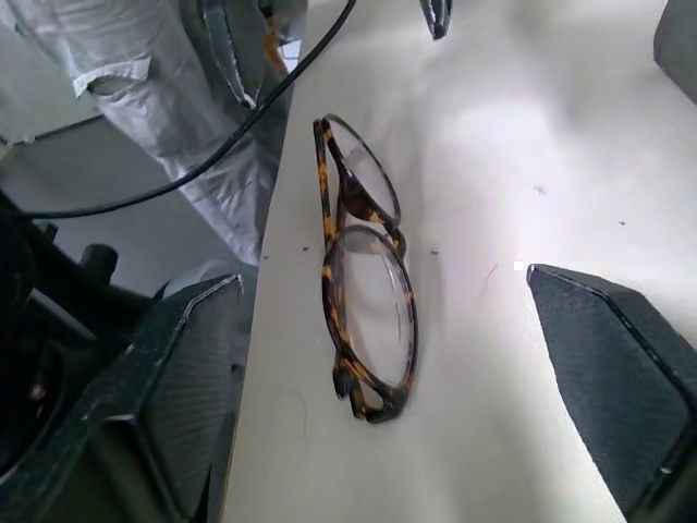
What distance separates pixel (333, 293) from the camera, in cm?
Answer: 15.7
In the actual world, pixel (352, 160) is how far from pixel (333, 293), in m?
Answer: 0.081
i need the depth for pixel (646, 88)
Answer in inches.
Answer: 6.7
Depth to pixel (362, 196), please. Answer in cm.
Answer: 16.7
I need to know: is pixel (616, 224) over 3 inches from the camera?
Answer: yep
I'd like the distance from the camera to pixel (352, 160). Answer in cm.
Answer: 21.0
